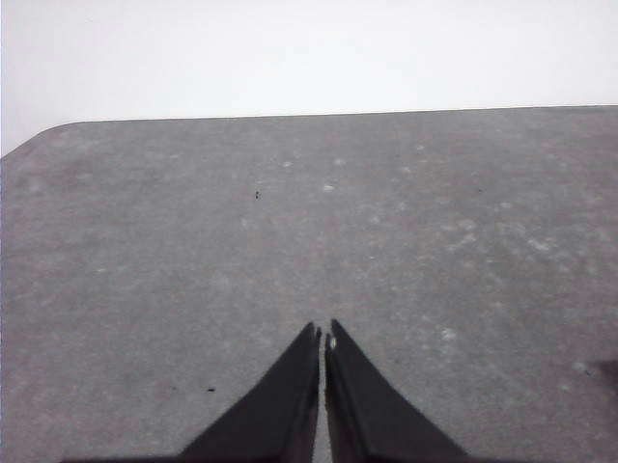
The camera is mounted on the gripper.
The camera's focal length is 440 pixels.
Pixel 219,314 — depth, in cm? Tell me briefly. Seen from the camera, pixel 219,314 lies at a depth of 31.0 cm.
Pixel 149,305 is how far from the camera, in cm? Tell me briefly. From the viewpoint of this photo, pixel 149,305 is 32.0 cm away.
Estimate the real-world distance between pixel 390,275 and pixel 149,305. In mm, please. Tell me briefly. The direct distance between pixel 390,275 and pixel 149,305 works out to 182 mm.
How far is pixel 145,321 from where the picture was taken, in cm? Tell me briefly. From the viewpoint of this photo, pixel 145,321 is 30.5 cm away.
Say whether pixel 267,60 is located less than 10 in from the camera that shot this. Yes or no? No.
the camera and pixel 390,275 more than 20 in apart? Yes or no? No.
